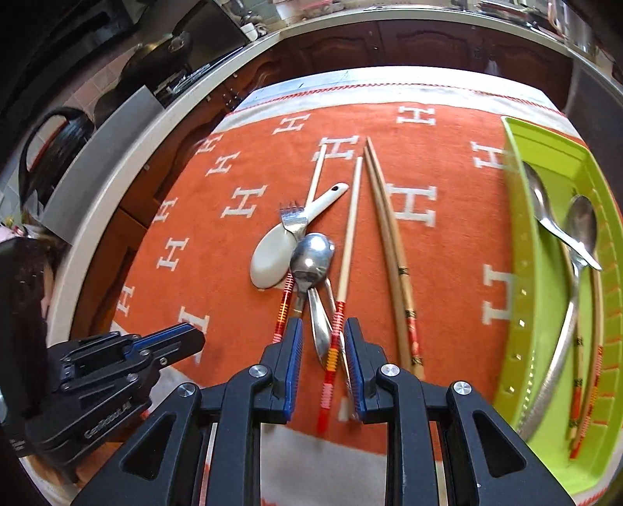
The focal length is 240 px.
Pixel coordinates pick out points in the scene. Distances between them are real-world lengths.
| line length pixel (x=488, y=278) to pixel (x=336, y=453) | 6in |
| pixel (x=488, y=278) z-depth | 6in |
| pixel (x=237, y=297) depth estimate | 8in |
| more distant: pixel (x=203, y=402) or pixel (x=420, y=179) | pixel (x=420, y=179) |
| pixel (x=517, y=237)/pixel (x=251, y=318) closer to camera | pixel (x=517, y=237) |
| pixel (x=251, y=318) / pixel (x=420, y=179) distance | 7in |
